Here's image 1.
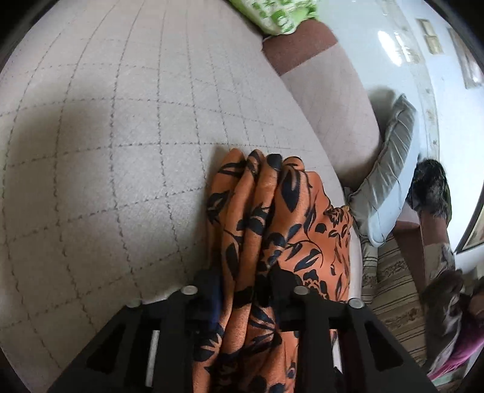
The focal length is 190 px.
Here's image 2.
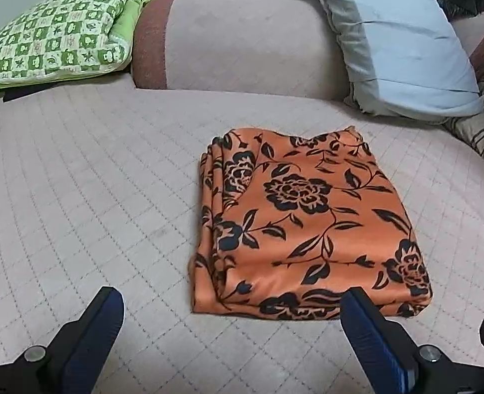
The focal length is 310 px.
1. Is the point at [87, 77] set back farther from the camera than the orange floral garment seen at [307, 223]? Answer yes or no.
yes
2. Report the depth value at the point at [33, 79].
It's about 57.2 cm away.
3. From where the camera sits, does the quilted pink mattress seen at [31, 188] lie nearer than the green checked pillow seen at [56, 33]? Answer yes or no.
yes
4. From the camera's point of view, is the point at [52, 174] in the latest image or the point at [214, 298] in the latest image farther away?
The point at [52, 174] in the latest image lies farther out.
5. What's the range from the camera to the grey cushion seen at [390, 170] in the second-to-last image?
It's 45.6 cm away.
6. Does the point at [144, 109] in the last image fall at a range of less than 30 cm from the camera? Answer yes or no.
no
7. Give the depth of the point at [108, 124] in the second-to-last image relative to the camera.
Depth: 7.9 cm.
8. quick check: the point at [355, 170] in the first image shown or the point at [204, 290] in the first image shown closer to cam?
That's the point at [204, 290] in the first image shown.
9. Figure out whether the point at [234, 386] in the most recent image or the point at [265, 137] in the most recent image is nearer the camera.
It looks like the point at [234, 386] in the most recent image is nearer.
